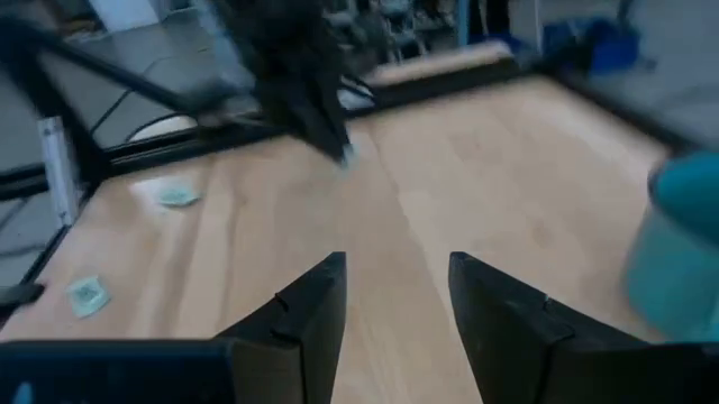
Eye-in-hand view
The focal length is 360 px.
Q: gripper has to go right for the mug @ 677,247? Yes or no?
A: Yes.
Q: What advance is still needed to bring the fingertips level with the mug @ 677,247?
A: About 9.3 cm.
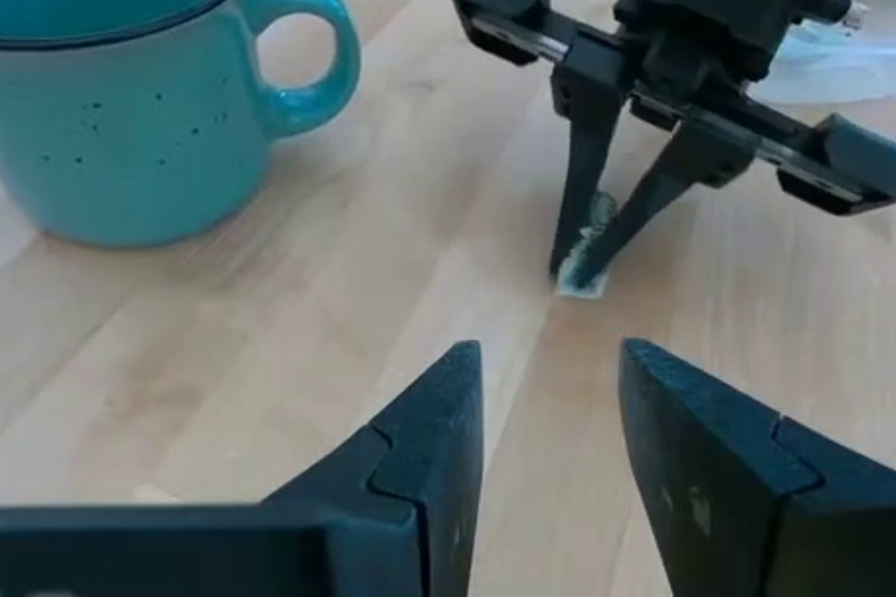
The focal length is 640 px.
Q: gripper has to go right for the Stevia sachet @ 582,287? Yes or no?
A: Yes.
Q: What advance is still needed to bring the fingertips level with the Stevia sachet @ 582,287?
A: About 14.2 cm.
